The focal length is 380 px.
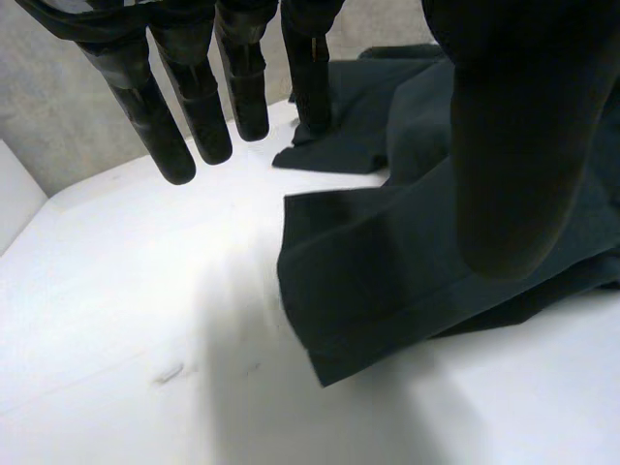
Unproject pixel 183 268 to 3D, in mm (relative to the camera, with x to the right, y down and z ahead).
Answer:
(-106, 28, 315)

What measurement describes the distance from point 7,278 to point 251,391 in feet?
1.250

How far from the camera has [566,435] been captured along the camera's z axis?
14.1 centimetres

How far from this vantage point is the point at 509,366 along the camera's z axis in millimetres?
169

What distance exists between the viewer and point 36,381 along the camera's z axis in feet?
0.821

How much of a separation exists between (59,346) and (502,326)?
295mm

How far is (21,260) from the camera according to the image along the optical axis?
1.477 feet

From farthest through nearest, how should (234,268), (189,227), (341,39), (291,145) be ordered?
(341,39), (291,145), (189,227), (234,268)

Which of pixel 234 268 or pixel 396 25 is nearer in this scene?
pixel 234 268

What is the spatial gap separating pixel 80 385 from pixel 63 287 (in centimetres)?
15.7

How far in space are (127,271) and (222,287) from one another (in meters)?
0.120

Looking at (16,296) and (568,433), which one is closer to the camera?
(568,433)

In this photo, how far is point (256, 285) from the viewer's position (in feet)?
0.873

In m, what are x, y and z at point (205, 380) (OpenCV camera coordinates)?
(-0.058, 0.080, 0.209)

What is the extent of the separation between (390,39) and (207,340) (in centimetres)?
69.6

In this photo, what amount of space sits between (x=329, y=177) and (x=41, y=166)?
1.891ft

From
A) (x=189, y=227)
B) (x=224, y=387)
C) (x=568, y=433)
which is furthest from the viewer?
(x=189, y=227)

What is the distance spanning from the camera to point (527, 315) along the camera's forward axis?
0.180 metres

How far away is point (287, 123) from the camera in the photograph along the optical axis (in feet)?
1.976

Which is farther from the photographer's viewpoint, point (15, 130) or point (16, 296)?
point (15, 130)

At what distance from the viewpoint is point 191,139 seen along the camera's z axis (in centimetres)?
69.1

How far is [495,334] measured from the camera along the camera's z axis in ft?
0.601

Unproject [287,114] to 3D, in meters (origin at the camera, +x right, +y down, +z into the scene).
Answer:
(-0.040, -0.205, 0.643)
